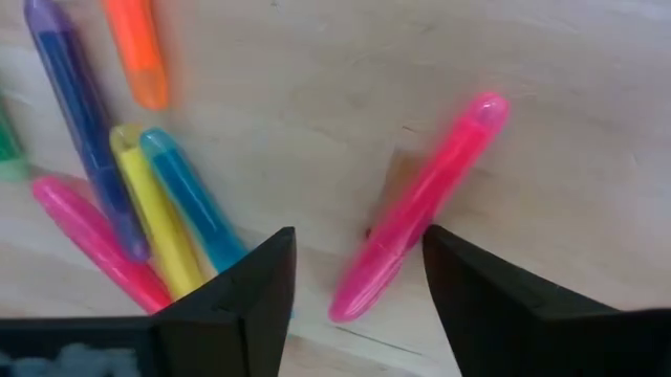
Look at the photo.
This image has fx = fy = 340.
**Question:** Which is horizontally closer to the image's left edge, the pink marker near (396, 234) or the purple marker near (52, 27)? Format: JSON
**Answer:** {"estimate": "the purple marker"}

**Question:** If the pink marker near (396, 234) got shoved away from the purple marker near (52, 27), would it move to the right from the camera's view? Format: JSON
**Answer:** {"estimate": "yes"}

